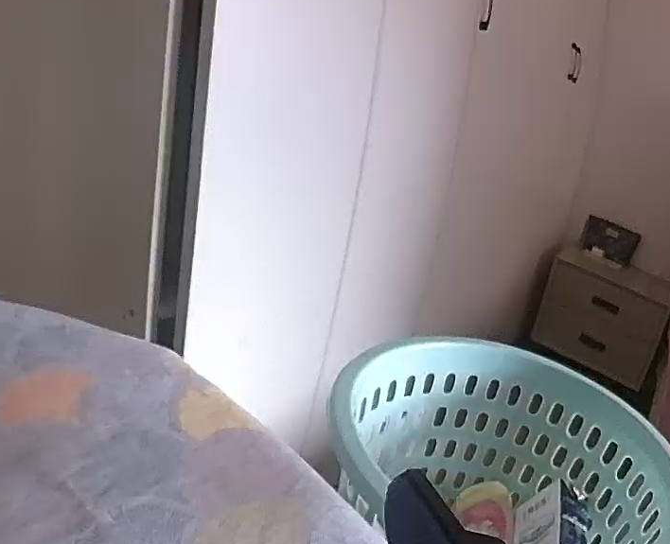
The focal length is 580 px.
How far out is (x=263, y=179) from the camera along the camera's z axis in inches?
27.02

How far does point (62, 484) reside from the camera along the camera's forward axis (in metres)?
0.208

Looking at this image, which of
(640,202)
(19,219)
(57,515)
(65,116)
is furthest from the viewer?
(640,202)

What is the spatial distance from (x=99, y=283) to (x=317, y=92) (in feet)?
1.233

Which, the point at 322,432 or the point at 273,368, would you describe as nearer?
the point at 273,368

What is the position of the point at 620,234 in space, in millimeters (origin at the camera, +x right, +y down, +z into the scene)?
(1178, -172, 2174)

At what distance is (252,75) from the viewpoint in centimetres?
61.1

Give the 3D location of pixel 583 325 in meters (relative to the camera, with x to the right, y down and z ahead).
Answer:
(0.925, 0.172, 2.002)

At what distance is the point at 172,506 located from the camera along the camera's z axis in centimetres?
21.5

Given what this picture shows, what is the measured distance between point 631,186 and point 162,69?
2.117m

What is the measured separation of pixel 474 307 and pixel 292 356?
82.4 cm

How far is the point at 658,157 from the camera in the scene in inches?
80.61

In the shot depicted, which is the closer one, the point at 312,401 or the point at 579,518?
the point at 579,518

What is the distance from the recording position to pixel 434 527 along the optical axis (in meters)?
0.091

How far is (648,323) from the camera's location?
1.852 metres

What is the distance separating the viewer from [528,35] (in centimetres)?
134.3

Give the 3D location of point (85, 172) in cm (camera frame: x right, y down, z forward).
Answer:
(-31.3, -13.3, 69.1)

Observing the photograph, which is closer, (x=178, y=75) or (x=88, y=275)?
(x=178, y=75)

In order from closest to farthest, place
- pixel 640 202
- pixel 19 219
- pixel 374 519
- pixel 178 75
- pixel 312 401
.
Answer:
pixel 374 519 → pixel 178 75 → pixel 19 219 → pixel 312 401 → pixel 640 202

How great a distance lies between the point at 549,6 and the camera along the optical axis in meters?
1.434

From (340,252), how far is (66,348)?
631 millimetres

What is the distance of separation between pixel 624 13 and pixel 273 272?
2074 mm

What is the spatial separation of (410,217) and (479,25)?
1.404 ft
